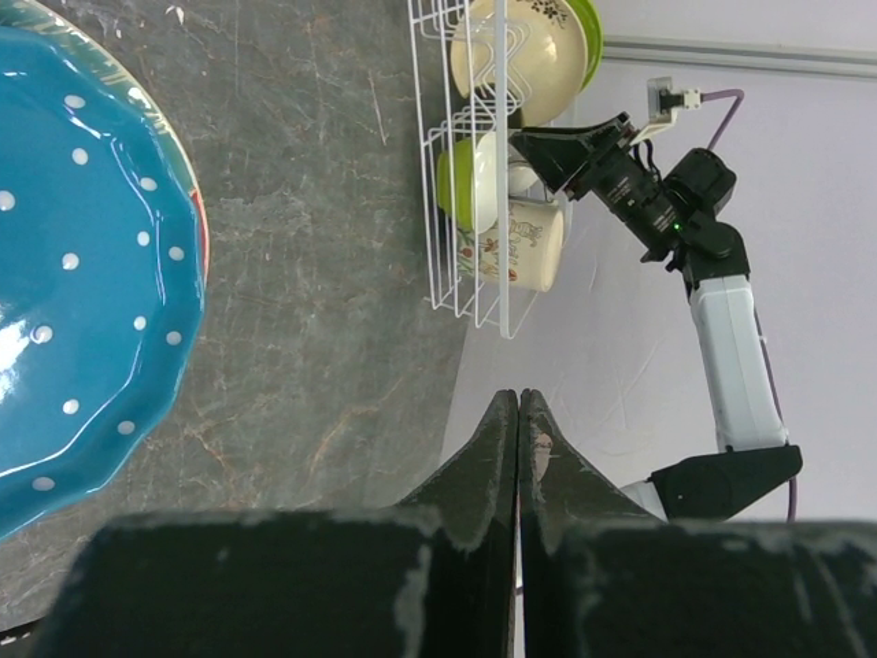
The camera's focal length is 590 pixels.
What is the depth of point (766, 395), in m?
0.570
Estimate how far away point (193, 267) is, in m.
0.313
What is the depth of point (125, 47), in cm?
29.6
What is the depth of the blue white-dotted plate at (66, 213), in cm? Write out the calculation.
True size ≈ 19.1 cm
Opposite edges: (69, 61), (69, 503)
Size in pixels = 503 - 61 = 442 px
Distance = focal length × true size / size in pixels = 590 × 19.1 / 442 = 25.5 cm
